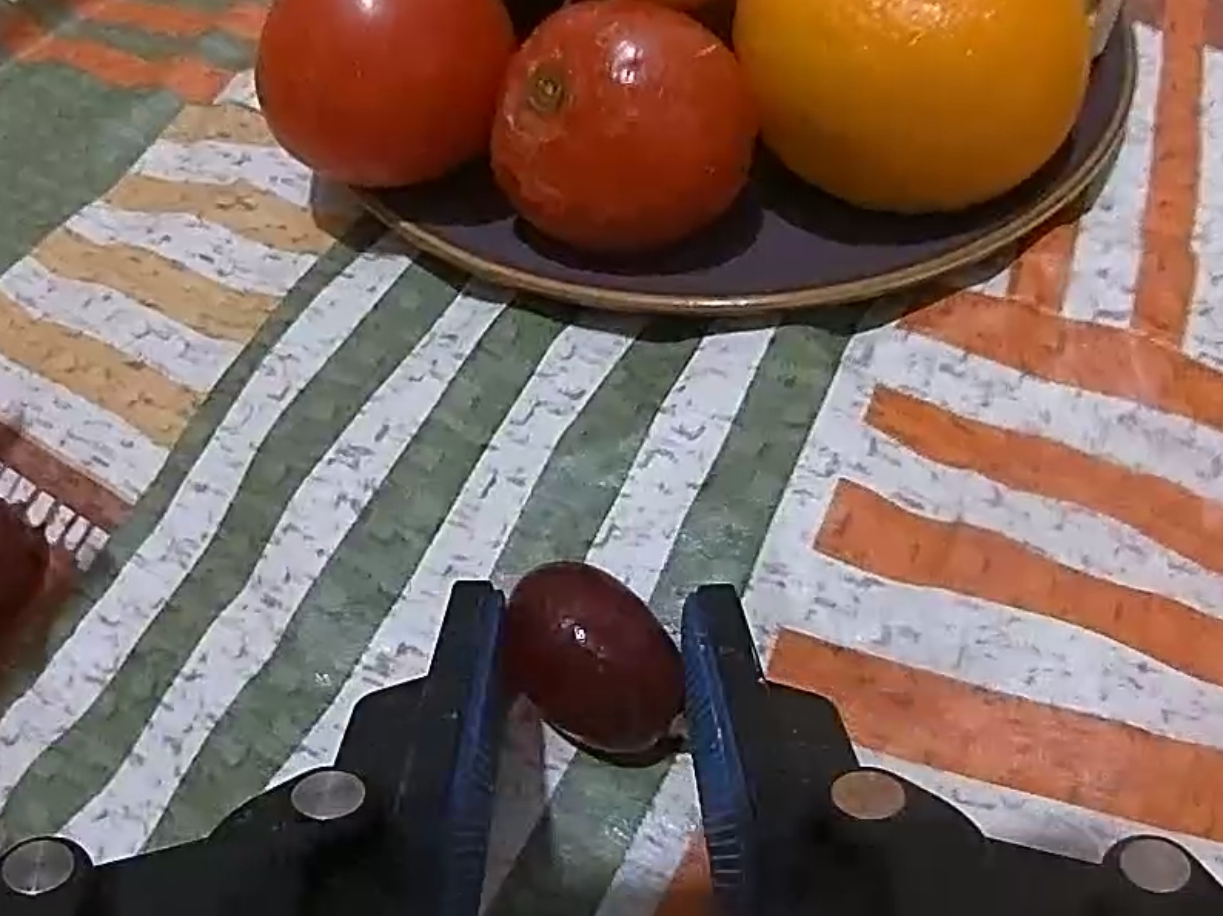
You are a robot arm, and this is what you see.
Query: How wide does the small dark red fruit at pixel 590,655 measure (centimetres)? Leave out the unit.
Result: 2.7
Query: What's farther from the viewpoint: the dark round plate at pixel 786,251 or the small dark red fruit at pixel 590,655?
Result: dark round plate
